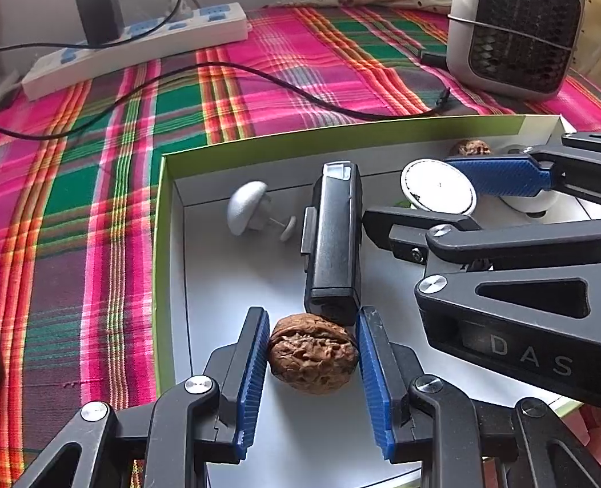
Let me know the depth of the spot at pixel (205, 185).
0.164 metres, roughly.
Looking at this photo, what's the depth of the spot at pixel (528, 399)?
Its depth is about 0.065 metres.
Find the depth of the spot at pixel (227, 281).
The depth is 0.147 metres.
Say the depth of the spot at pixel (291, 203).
It's about 0.172 metres away.
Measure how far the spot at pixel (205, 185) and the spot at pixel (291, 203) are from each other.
They're about 0.043 metres apart.
